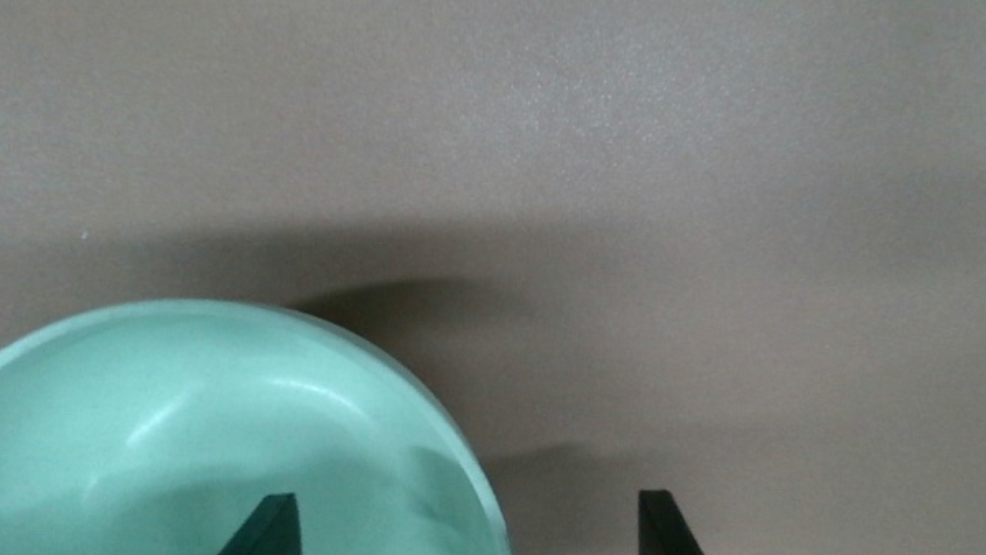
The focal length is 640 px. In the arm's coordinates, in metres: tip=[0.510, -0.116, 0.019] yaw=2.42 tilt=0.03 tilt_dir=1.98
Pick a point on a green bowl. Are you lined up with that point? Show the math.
Green bowl: at (142, 424)
Going straight down, the gripper lands at: (469, 509)
Offset right in the image ≈ -0.087 m
Offset up in the image ≈ 0.022 m
Image right, in the arm's axes = (cos(yaw), sin(yaw)) = (cos(2.42), sin(2.42)) = (-0.751, 0.661)
Image up, in the arm's axes = (-sin(yaw), cos(yaw)) = (-0.661, -0.751)
Move = offset right × image right + offset up × image up = -0.087 × (-0.751, 0.661) + 0.022 × (-0.661, -0.751) = (0.051, -0.074) m
New position = tip + move = (0.510, -0.116) + (0.051, -0.074) = (0.561, -0.190) m
Length of the move = √(0.051² + (-0.074)²) = 0.090 m
Lined up (within 0.02 m)? 0.090 ≥ 0.02, so no
